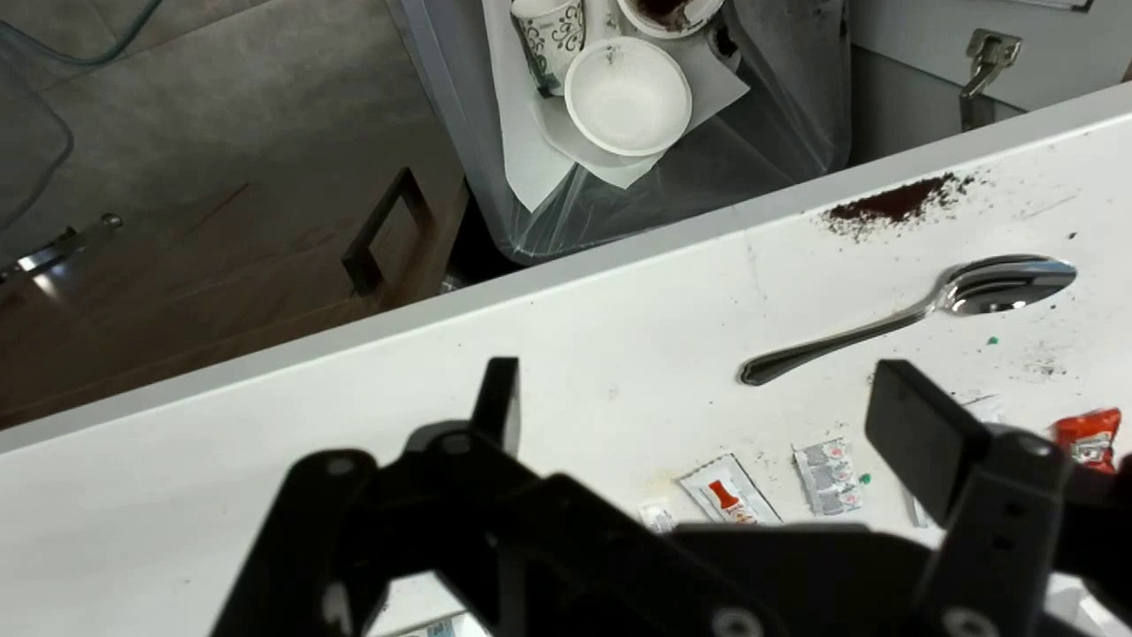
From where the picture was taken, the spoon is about 393 mm away.
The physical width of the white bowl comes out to 154 mm.
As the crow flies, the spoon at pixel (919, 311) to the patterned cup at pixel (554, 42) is 559 mm.
